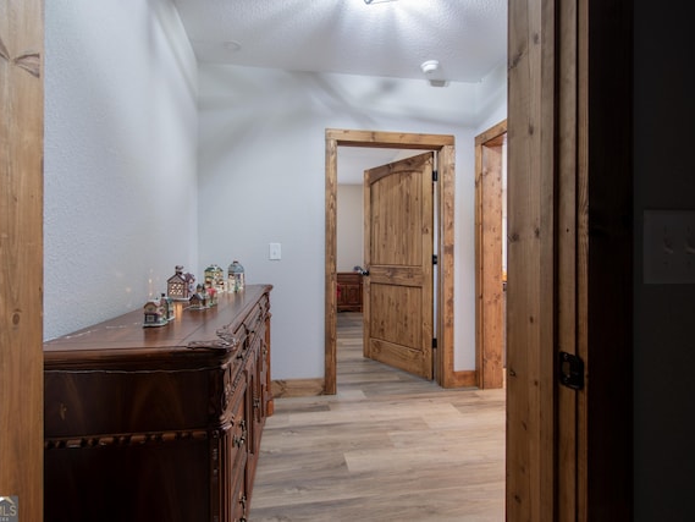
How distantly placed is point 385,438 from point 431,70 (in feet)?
8.91

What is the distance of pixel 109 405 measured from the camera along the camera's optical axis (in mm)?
715

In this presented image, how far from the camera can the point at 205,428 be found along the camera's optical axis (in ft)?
2.48

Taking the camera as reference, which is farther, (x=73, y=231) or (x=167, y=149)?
(x=167, y=149)

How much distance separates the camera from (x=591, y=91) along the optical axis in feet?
1.75

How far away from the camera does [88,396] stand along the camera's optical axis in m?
0.71

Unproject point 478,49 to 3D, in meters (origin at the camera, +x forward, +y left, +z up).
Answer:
(2.49, -0.94, 1.54)

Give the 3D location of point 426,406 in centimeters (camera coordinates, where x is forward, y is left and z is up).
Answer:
(256, -59, -110)

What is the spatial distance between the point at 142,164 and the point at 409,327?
264 centimetres

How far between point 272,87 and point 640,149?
2665 millimetres

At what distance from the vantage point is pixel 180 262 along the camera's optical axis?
212 centimetres

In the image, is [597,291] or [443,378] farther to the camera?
[443,378]

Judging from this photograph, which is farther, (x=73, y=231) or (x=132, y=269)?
(x=132, y=269)

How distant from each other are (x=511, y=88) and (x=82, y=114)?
1218mm

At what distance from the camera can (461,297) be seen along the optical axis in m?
2.99

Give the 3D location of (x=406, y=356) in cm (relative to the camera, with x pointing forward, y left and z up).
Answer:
(333, -57, -94)

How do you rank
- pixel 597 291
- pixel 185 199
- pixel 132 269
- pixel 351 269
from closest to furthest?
pixel 597 291 < pixel 132 269 < pixel 185 199 < pixel 351 269

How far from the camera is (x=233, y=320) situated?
1.07 metres

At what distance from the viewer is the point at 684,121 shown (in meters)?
0.59

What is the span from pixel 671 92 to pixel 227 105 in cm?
269

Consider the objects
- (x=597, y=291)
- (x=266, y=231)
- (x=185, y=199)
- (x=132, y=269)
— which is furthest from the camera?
(x=266, y=231)

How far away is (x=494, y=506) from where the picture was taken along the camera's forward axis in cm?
155

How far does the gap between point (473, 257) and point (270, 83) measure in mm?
2244
